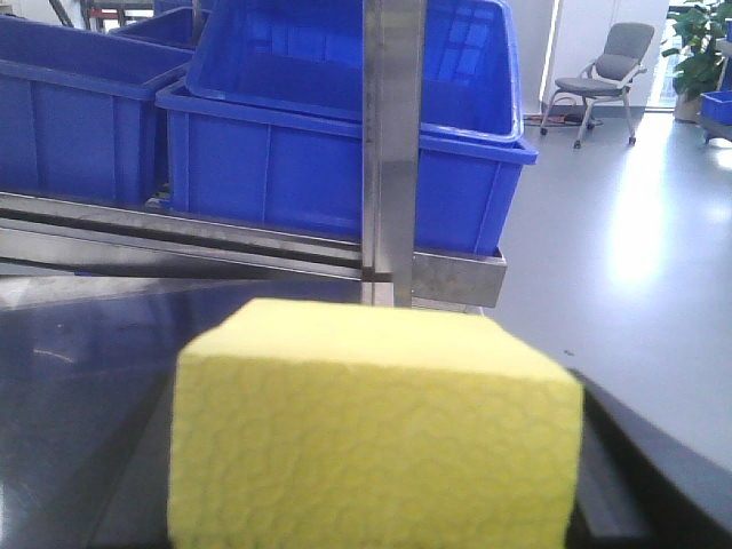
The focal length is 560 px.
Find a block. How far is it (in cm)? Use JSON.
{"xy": [336, 426], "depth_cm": 7.6}
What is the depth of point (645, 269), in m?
2.412
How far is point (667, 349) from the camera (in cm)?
190.1
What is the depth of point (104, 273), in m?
0.701
